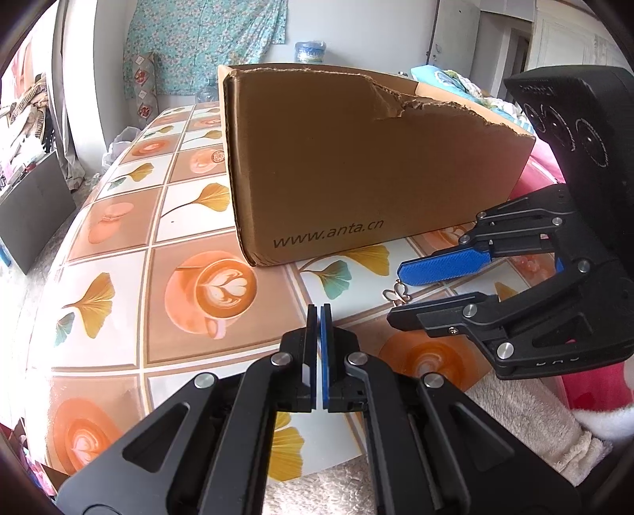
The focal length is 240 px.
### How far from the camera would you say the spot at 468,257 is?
4.5 inches

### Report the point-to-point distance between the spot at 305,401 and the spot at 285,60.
89.7 inches

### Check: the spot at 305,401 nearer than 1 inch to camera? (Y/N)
N

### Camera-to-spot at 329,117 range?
3.4 inches

